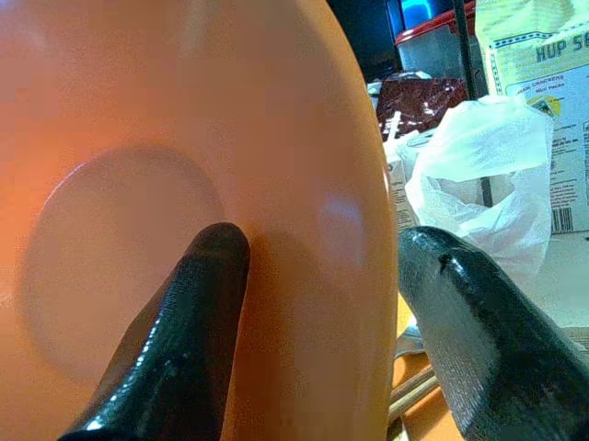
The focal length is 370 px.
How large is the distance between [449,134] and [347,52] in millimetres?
179

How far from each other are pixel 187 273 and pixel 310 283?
0.029 meters

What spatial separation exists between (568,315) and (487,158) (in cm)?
11.3

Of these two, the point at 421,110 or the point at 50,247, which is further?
the point at 421,110

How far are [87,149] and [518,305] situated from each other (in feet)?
0.499

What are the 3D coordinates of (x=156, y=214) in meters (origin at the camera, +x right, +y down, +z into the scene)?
(-0.049, -0.002, 0.130)

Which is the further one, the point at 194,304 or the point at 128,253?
the point at 128,253

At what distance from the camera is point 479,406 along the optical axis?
2.49 inches

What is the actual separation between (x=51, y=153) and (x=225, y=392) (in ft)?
0.430

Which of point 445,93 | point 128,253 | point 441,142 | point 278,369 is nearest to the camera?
point 278,369

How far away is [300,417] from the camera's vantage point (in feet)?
0.263

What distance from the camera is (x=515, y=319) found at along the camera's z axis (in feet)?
0.199

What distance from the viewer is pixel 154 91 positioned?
5.07 inches

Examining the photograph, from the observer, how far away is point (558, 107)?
275mm

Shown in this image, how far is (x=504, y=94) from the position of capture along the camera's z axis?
288 millimetres

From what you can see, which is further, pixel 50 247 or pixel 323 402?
pixel 50 247

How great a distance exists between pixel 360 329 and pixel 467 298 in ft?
0.067

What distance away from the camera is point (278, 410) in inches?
3.28

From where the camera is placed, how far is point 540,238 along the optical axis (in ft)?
0.788

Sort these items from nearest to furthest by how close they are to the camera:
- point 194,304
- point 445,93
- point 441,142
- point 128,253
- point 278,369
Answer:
point 194,304
point 278,369
point 128,253
point 441,142
point 445,93

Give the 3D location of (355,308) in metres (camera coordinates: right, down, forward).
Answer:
(0.012, 0.018, 0.074)

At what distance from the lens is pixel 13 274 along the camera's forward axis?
0.476 ft

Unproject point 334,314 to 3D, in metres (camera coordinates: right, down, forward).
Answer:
(0.008, 0.021, 0.080)
